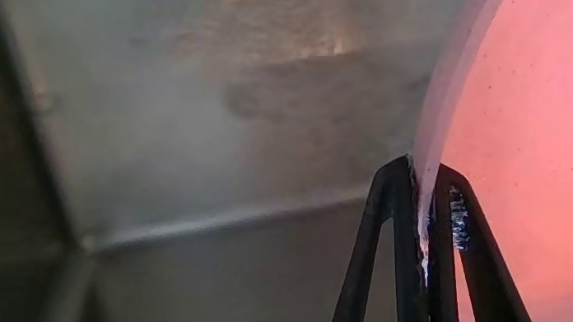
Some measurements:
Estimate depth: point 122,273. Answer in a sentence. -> I'd estimate 37.1 centimetres.
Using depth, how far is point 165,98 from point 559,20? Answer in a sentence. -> I'd say 27.9 centimetres.
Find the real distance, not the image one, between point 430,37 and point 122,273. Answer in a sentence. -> My estimate is 26.1 centimetres.
